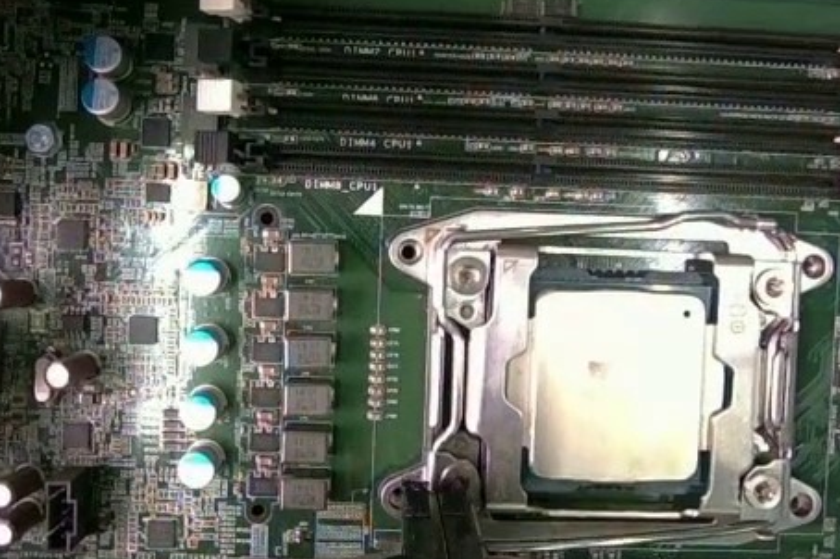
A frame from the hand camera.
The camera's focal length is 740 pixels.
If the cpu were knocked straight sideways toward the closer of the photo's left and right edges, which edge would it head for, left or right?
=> right
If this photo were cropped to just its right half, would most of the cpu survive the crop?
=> yes
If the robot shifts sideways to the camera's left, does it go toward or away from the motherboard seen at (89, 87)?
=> toward
